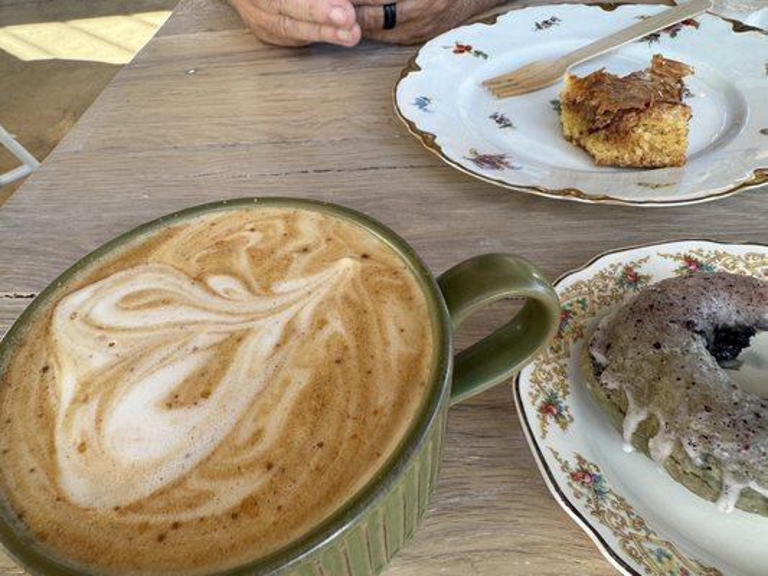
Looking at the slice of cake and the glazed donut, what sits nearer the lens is the glazed donut.
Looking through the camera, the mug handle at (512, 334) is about 0.320 m away.
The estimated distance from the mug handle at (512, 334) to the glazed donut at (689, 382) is 0.057 m.
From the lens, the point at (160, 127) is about 0.528 m away.
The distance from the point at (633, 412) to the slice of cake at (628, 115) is 0.205 m.
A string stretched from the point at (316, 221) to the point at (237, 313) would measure 0.044 m.
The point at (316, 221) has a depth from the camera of 0.339 m.
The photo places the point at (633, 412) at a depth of 0.320 m.
